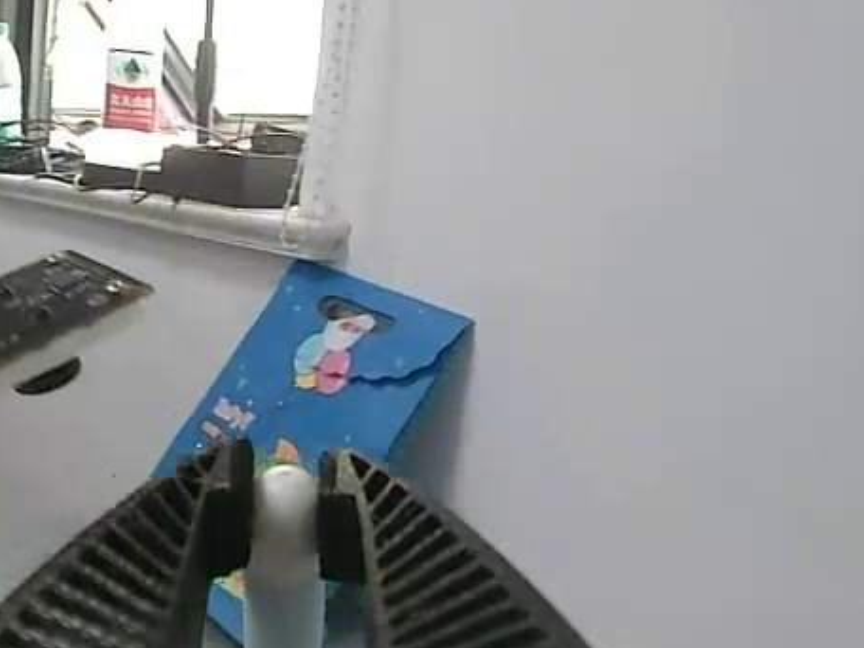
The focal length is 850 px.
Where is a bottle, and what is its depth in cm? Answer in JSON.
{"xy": [135, 21], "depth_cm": 99.2}
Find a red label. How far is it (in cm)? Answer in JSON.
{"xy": [127, 105], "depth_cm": 100.0}
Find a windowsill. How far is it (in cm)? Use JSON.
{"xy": [296, 237], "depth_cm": 69.4}
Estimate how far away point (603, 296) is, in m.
0.531
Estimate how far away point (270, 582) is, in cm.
12.8
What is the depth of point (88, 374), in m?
1.003
